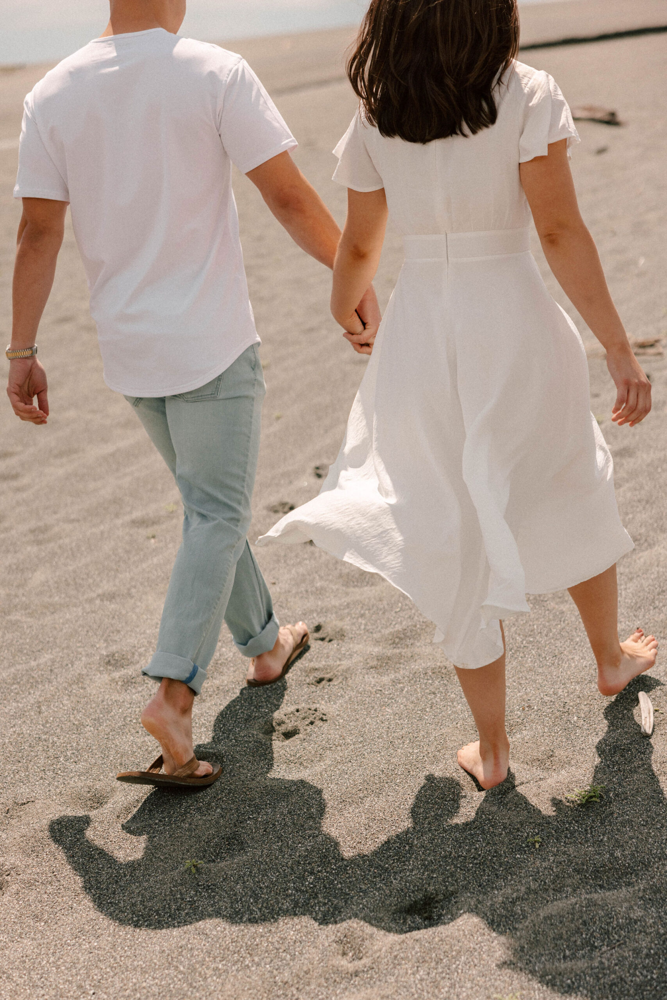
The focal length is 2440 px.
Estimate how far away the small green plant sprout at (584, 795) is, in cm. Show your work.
Opposite edges: (565, 798), (604, 786)
True size ≈ 8.2 cm
Size in pixels = √((604 - 565)² + (798 - 786)²) = 41 px
Depth = focal length × true size / size in pixels = 2440 × 8.2 / 41 = 488.0 cm
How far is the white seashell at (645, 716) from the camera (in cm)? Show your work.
Opposite edges: (644, 692), (648, 735)
True size ≈ 9.0 cm
Size in pixels = √((648 - 644)² + (735 - 692)²) = 43 px
Depth = focal length × true size / size in pixels = 2440 × 9.0 / 43 = 510.7 cm
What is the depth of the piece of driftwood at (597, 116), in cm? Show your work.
Opposite edges: (571, 111), (619, 117)
True size ≈ 34.0 cm
Size in pixels = √((619 - 571)² + (117 - 111)²) = 48 px
Depth = focal length × true size / size in pixels = 2440 × 34.0 / 48 = 1728.3 cm
